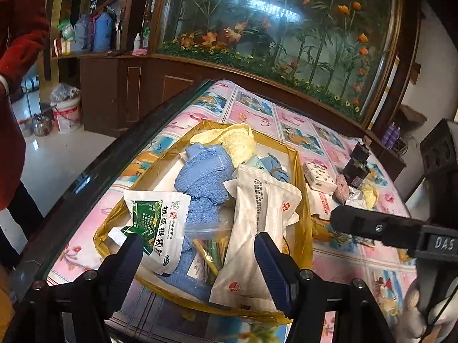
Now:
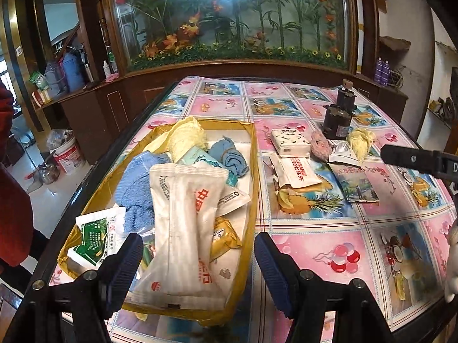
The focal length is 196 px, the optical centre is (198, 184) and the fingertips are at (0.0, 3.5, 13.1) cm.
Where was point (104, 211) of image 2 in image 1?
[161, 193]
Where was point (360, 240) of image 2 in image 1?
[360, 273]
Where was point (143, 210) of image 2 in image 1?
[212, 205]
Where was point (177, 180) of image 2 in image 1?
[273, 188]
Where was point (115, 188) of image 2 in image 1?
[166, 170]
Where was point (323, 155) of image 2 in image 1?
[343, 197]
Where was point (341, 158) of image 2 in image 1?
[355, 204]
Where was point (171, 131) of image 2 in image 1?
[224, 131]
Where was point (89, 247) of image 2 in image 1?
[144, 232]
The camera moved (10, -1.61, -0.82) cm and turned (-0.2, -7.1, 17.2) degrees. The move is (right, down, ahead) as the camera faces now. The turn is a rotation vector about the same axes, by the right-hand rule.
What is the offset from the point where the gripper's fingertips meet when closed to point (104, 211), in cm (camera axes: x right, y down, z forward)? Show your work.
Match in image 1: (161, 193)
Lens distortion: too large to triangulate
Estimated depth ≈ 20.6 cm
Right of the camera ≈ -10.7 cm
Down from the camera ≈ 3.2 cm
Offset = (right, down, depth) − fingertips = (-10.7, 3.2, 20.6) − (0.0, 3.5, 13.1) = (-10.7, -0.3, 7.5) cm
If I closed now, would that point be between the fingertips? no
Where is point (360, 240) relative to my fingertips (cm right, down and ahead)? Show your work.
Match in image 1: (360, 273)
Lens distortion: too large to triangulate
Estimated depth ≈ 17.2 cm
Right of the camera ≈ 20.0 cm
Down from the camera ≈ 6.9 cm
Offset = (right, down, depth) − fingertips = (20.0, 6.9, 17.2) − (0.0, 3.5, 13.1) = (20.0, 3.4, 4.1) cm
If I closed now, would that point be between the fingertips? no
